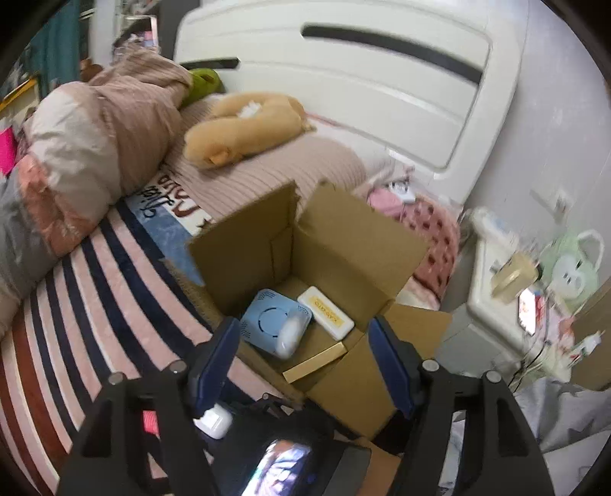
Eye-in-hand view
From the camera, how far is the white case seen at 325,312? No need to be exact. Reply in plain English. Roughly 0.31 meters from the viewpoint.
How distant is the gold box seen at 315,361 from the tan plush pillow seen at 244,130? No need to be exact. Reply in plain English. Roughly 0.44 meters.
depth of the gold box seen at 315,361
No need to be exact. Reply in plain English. The camera is 0.28 meters from the gold box seen at 315,361.
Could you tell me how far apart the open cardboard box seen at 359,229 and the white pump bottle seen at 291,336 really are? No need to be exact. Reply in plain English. Best guess: 0.15 meters.
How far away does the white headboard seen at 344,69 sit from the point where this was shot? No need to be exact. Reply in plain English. The depth is 0.49 meters.
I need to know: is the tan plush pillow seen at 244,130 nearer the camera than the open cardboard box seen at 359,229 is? No.
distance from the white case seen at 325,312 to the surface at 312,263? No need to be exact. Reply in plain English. Just about 0.07 meters.
